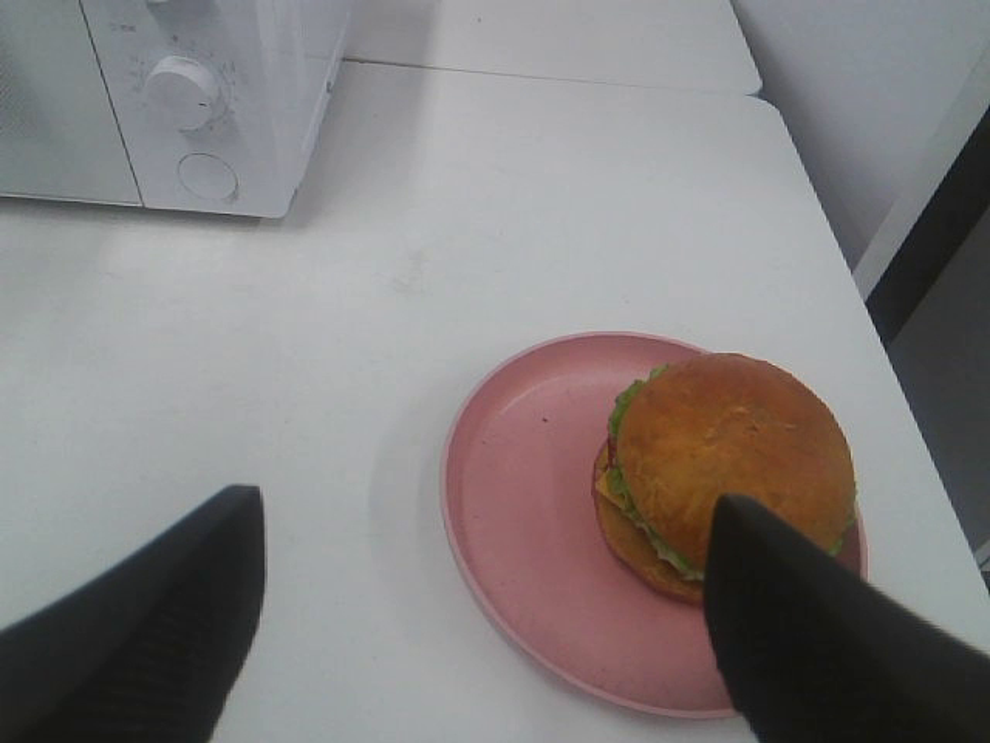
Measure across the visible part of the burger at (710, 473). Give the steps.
True size: about 11.2 cm
Edge pixels: (598, 514), (841, 427)
Apparent size = sqrt((841 - 598)^2 + (514 - 427)^2) = 258 px
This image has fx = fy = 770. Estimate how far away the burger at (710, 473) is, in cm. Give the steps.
Depth = focal length * true size / apparent size = 770 * 11.2 / 258 = 33.4 cm
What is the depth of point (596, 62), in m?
0.721
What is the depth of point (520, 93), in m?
0.675
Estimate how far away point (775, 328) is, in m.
0.500
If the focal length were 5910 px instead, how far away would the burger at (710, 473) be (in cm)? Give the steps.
Depth = focal length * true size / apparent size = 5910 * 11.2 / 258 = 256.6 cm
